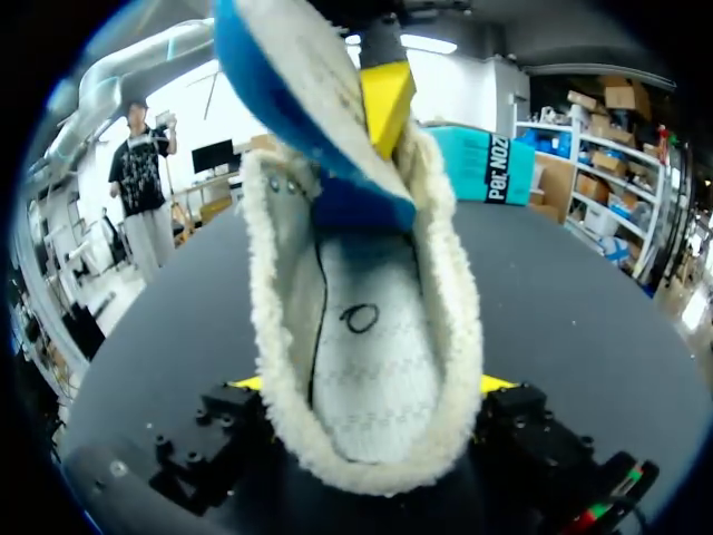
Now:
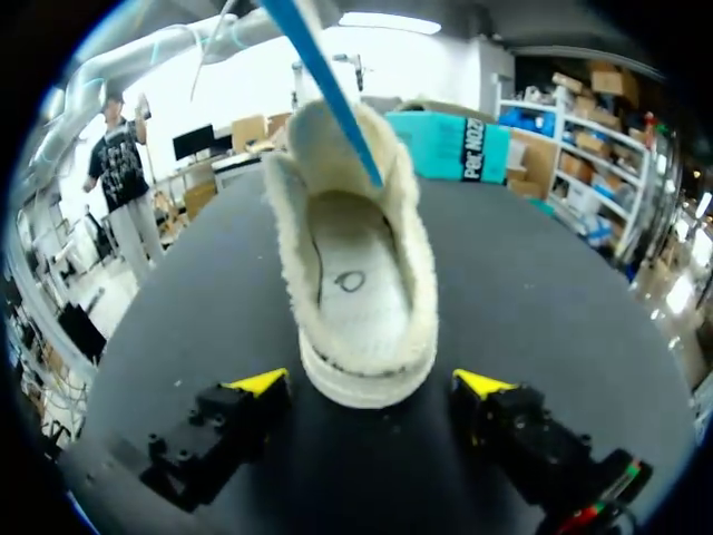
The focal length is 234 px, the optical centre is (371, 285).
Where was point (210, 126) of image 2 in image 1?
[229, 141]
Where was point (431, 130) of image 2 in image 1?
[455, 146]
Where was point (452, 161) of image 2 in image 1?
[477, 180]
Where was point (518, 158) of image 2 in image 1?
[536, 181]
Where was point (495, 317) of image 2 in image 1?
[540, 363]
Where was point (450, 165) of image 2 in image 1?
[474, 185]
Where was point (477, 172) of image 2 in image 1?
[502, 192]
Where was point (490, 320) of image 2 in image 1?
[535, 368]
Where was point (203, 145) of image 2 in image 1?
[222, 160]
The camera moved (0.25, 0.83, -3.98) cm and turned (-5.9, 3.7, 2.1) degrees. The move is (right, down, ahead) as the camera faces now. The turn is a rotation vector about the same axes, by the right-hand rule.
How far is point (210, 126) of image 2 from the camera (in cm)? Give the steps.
Match in image 1: (229, 141)
Lens distortion: too large to triangulate
Depth by eye ≈ 201.1 cm
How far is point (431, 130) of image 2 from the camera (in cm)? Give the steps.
Match in image 1: (455, 146)
Lens distortion: too large to triangulate
Depth by eye ≈ 37.2 cm
